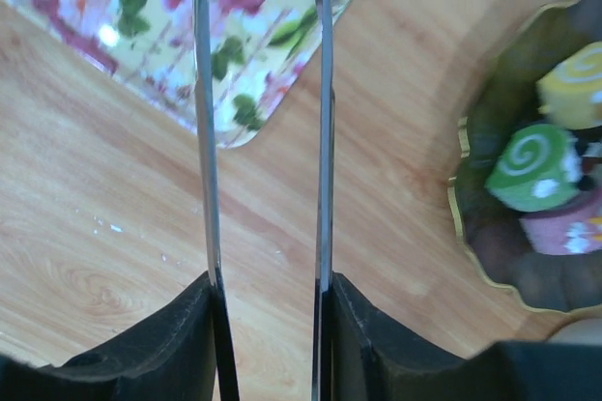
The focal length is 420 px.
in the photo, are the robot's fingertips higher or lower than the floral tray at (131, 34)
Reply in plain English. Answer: In the photo, the robot's fingertips appear lower than the floral tray at (131, 34).
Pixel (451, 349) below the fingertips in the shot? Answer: Yes.
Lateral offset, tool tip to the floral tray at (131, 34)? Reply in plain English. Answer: About 80 mm to the left.
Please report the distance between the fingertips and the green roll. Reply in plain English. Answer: approx 239 mm
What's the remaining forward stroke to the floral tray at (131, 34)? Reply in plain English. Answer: Still 170 mm.
